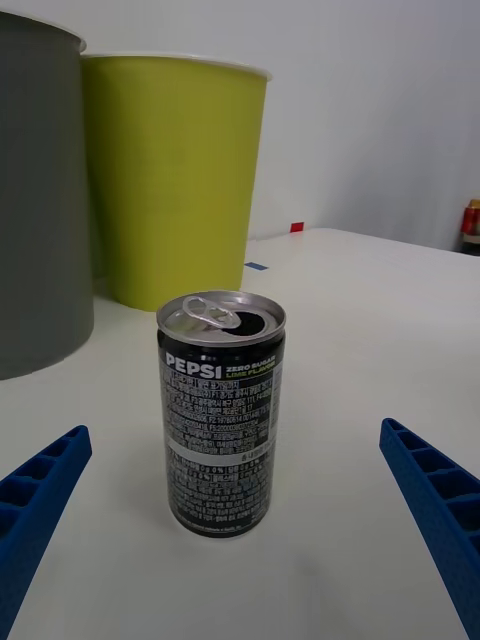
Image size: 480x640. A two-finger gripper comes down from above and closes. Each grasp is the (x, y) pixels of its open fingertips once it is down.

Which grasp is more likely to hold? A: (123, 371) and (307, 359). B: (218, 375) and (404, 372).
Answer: A

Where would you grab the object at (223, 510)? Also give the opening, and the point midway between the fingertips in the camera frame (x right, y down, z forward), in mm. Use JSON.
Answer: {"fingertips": [[135, 375], [305, 375]], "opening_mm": 74, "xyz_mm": [-8, 23, 170]}

